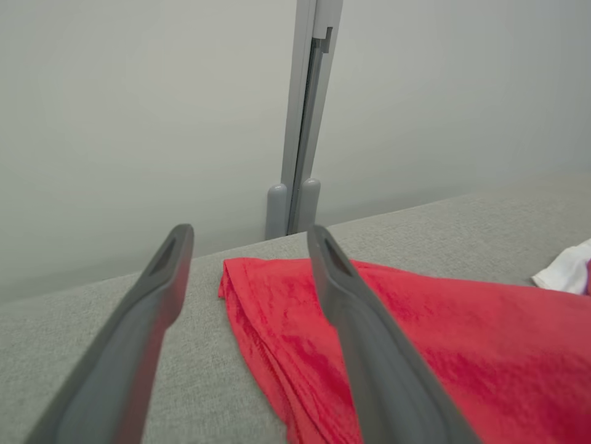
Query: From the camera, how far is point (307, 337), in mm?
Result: roughly 207 mm
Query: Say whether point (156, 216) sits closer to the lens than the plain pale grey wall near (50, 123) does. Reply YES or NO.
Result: NO
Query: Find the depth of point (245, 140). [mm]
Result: roughly 479 mm
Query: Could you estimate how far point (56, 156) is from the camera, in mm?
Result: roughly 382 mm
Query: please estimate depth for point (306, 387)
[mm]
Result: roughly 186 mm
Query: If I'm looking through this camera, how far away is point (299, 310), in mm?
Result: roughly 224 mm
